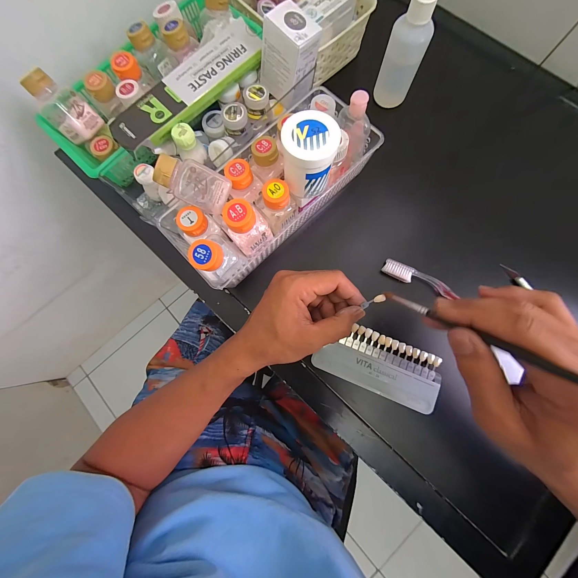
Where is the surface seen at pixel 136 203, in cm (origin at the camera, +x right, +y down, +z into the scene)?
(-21.5, -12.0, 34.4)

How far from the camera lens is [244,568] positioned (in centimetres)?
23.1

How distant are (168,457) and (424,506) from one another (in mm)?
290

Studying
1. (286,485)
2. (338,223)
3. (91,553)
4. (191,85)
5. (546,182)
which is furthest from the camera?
(338,223)

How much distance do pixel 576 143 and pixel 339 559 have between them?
2.178ft

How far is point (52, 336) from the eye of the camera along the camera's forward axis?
738 mm

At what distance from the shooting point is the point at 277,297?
23.6cm

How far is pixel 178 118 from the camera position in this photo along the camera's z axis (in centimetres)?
28.3

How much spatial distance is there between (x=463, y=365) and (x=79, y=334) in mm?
1052

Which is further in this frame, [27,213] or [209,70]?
[27,213]

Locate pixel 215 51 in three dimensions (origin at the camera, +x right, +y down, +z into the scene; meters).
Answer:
(-0.088, -0.282, 0.289)

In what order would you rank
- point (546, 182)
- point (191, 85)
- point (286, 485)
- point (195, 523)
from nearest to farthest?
point (195, 523), point (191, 85), point (286, 485), point (546, 182)

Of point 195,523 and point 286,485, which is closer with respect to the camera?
point 195,523

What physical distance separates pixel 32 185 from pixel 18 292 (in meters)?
0.273

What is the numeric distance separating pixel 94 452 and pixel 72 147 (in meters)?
0.372

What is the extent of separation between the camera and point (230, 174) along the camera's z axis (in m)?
0.272

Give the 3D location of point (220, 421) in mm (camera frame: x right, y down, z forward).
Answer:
(-107, 208, 381)

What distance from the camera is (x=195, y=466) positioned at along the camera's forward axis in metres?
0.323

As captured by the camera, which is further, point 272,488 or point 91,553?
point 272,488

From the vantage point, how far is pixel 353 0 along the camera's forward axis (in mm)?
309

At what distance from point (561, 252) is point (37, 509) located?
0.778 metres

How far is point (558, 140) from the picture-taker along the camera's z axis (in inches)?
16.31

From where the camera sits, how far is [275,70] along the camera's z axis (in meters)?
0.305
